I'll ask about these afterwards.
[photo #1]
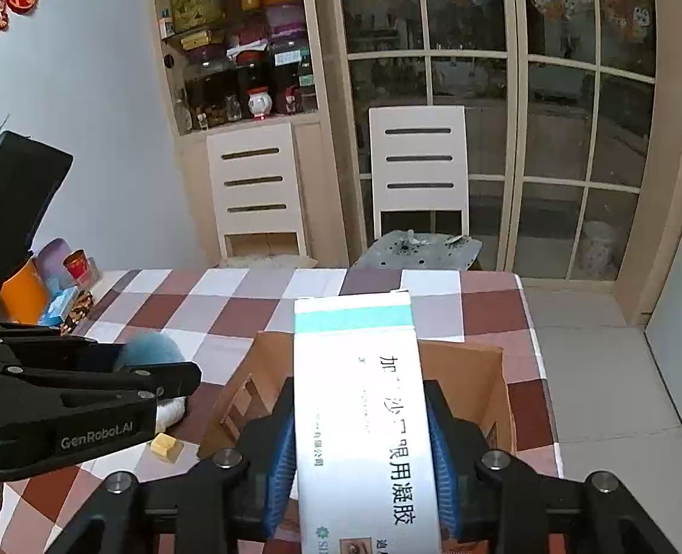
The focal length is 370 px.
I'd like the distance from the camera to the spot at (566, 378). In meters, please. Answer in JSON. {"estimate_m": 1.228}
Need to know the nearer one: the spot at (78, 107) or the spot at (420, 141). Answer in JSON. {"estimate": "spot at (78, 107)"}
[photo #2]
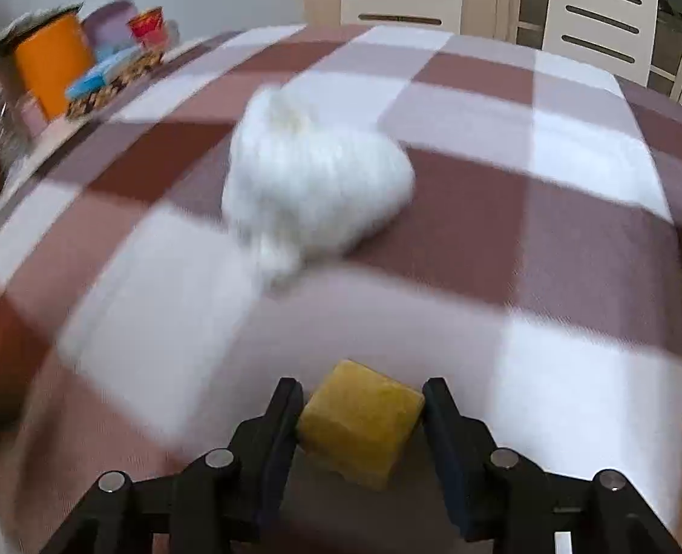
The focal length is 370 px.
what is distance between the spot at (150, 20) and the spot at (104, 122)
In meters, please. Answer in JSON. {"estimate_m": 0.280}
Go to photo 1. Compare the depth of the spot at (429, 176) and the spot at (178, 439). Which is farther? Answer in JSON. {"estimate": "spot at (429, 176)"}
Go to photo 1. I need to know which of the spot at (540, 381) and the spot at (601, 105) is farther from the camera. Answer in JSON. {"estimate": "spot at (601, 105)"}
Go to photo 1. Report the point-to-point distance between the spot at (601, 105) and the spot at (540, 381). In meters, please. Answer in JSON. {"estimate_m": 1.399}
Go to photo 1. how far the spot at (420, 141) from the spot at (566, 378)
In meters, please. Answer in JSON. {"estimate_m": 1.082}
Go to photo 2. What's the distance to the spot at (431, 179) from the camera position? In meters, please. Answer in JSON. {"estimate_m": 0.199}
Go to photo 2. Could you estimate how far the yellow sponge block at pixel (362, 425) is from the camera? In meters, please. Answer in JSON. {"estimate_m": 0.096}
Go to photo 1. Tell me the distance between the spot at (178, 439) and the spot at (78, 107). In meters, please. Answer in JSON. {"estimate_m": 1.032}
